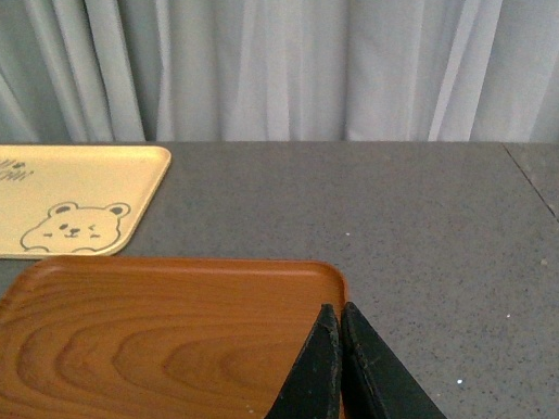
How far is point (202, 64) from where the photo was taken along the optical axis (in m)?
0.600

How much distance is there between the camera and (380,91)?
22.84 inches

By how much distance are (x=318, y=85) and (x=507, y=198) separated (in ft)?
0.960

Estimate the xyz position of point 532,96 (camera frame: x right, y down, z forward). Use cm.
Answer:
(34.5, -15.5, 57.0)

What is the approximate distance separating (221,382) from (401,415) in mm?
285

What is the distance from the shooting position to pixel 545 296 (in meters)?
0.381

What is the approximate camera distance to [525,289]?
389 mm

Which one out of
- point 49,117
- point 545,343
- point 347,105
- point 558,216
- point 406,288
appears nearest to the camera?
point 545,343

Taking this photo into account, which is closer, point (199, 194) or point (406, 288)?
point (406, 288)

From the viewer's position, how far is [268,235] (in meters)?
0.471

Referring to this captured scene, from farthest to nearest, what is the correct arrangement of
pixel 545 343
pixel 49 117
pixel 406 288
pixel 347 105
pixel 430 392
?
1. pixel 49 117
2. pixel 347 105
3. pixel 406 288
4. pixel 545 343
5. pixel 430 392

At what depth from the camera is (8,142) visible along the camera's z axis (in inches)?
26.68

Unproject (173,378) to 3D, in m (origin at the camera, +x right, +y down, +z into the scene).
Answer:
(-0.081, 0.129, 0.331)

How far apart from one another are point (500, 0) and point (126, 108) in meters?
0.507

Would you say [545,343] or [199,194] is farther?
[199,194]

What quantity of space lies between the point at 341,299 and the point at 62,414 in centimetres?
23.2

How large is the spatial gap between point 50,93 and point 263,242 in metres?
0.412

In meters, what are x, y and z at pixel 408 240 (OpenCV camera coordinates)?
(0.138, 0.033, 0.453)

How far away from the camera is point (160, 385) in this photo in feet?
1.068

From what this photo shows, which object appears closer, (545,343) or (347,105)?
(545,343)

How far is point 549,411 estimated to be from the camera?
0.293 metres

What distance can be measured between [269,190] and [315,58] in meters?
0.196

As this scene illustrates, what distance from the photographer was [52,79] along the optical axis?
2.009ft
